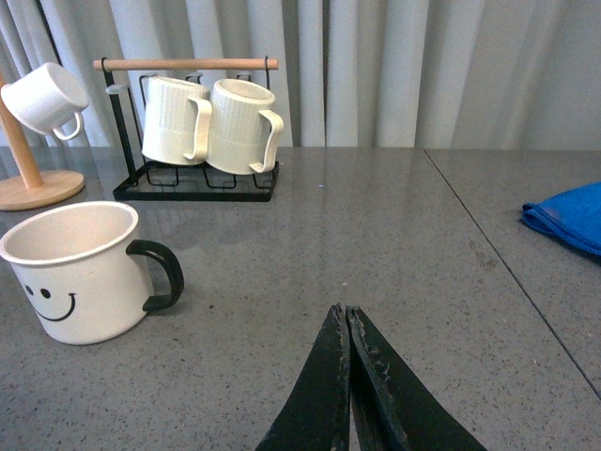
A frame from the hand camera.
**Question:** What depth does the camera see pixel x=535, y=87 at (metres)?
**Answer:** 0.684

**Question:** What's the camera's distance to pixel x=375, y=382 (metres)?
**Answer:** 0.070

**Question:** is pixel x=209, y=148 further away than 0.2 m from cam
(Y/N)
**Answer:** Y

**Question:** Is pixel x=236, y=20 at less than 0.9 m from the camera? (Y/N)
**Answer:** Y

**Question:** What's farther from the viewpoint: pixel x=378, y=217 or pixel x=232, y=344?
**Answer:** pixel x=378, y=217

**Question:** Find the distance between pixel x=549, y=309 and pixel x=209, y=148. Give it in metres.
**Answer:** 0.399

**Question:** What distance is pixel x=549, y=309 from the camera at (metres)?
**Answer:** 0.325

